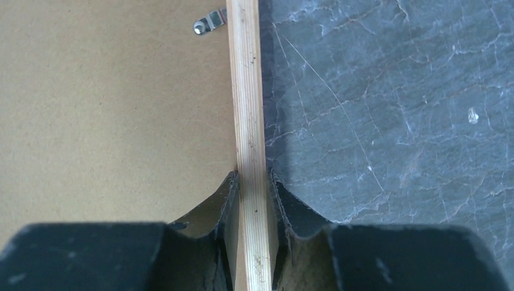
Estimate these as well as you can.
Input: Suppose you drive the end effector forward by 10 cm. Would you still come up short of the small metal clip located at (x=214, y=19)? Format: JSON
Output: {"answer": false}
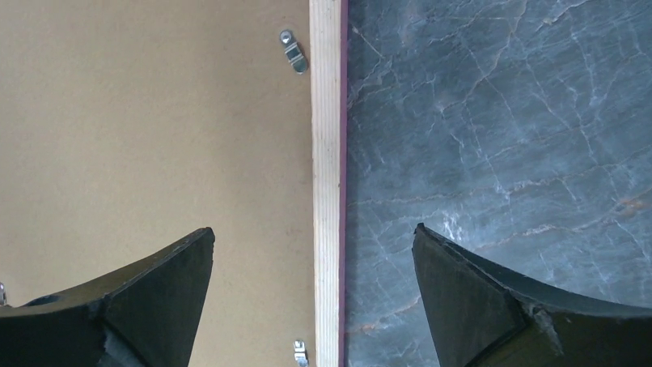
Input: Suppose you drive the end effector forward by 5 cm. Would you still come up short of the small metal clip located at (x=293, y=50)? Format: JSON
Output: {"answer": true}
